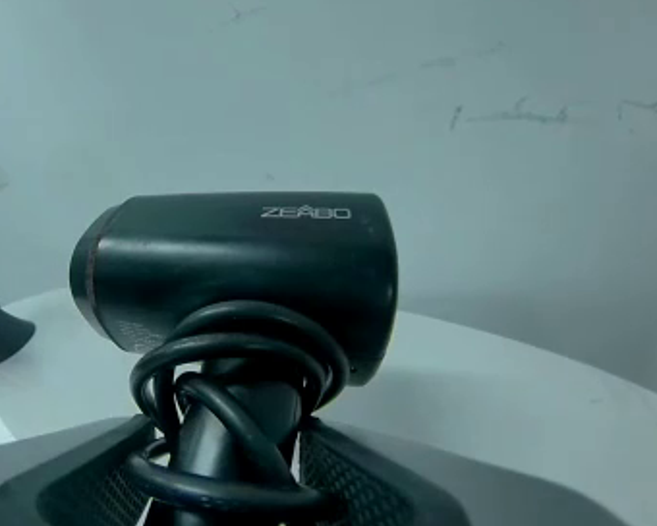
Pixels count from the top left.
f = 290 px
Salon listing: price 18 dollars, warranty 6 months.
Operator: So how far away from us is point (174, 169) in this picture (millimeters)? Answer in JSON.
Robot: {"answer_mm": 276}
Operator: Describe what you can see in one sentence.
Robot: A dark ZEMBO-style branded hair dryer with its cord wound around its handle is in front of me, between two dark gripper fingers, with a white round-edged table and a scuffed pale wall behind it.
Operator: I want to know how far the dryer at (238, 267) is from the camera. In millimeters, please. Answer in JSON.
Robot: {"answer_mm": 93}
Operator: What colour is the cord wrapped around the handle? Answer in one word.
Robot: Black
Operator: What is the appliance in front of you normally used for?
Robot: It is normally used for drying wet hair with blown air.
Operator: Of point (252, 329) and point (279, 175), which one is farther from the camera? Answer in JSON.
Robot: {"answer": "point (279, 175)"}
Operator: For this image, is the camera closer to point (221, 258) or not, when compared with point (12, 82)? Answer in JSON.
Robot: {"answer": true}
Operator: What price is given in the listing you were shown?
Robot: The listed price is 18 dollars.
